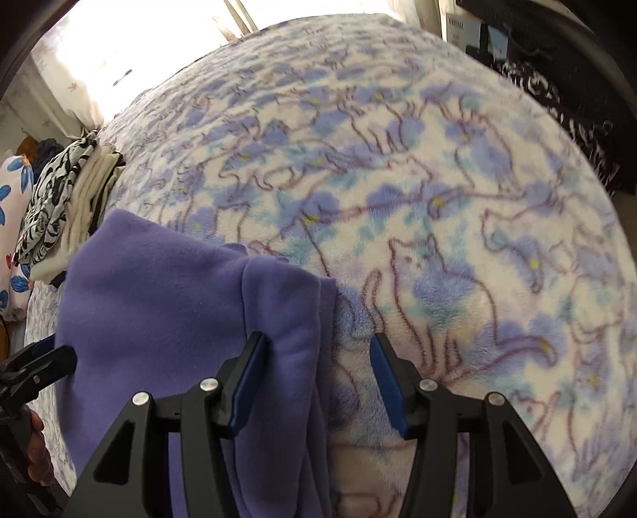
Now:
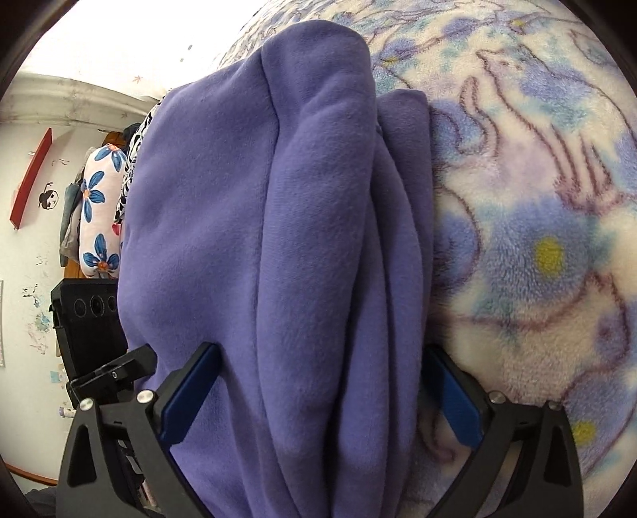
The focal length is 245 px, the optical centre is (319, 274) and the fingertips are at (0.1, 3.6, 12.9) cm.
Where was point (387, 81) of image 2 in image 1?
[304, 246]
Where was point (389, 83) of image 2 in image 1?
[305, 249]
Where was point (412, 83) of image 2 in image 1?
[325, 257]
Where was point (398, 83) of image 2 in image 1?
[313, 253]
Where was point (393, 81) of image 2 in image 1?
[310, 248]
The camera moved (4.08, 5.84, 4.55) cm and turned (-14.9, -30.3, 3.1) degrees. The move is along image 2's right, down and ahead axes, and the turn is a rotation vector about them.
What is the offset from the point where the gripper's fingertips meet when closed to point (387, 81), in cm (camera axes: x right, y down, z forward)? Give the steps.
Match in image 1: (304, 246)
Lens distortion: too large to triangulate
Depth by eye ≈ 12.8 cm
Right of the camera ≈ 4.9 cm
Down from the camera ≈ -13.7 cm
From the fingertips = (right, down, depth) - fingertips = (4.9, -13.7, 12.8) - (0.1, 3.6, 12.9) = (4.8, -17.3, -0.1) cm
If I closed now, would that point be between the fingertips? no
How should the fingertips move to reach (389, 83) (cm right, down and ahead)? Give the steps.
Match in image 1: (305, 249)
Lens distortion: too large to triangulate
Depth by eye ≈ 12.7 cm
Right of the camera ≈ 4.9 cm
Down from the camera ≈ -13.3 cm
From the fingertips = (right, down, depth) - fingertips = (4.9, -13.3, 12.7) - (0.1, 3.6, 12.9) = (4.8, -16.9, -0.2) cm
If I closed now, would that point be between the fingertips? no
